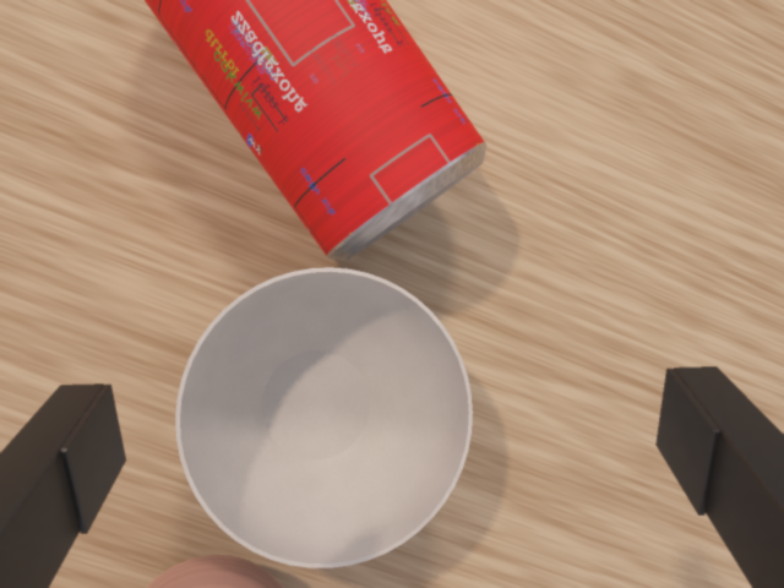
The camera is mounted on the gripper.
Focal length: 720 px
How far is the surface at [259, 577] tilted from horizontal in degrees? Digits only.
79

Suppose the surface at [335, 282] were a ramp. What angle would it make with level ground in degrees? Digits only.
79

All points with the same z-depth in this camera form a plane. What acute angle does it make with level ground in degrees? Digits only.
12

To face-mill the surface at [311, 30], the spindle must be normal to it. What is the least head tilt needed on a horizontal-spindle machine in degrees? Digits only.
85

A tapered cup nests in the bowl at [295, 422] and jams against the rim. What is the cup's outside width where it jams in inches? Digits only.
3.5

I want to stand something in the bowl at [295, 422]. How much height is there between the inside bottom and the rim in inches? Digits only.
1.8

